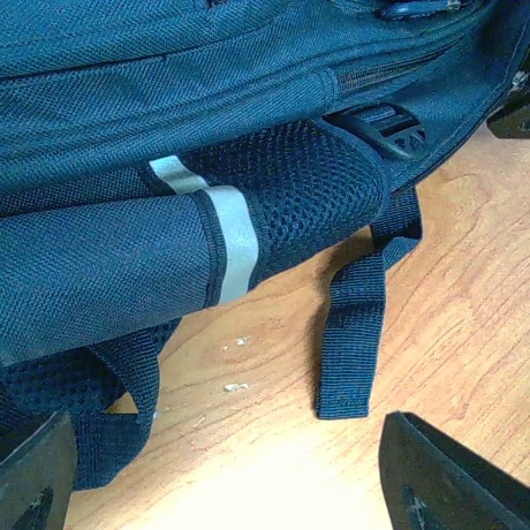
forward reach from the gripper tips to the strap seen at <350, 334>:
9.5 cm.
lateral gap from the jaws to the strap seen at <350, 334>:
Right by 5.3 cm.
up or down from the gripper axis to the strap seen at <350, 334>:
Down.
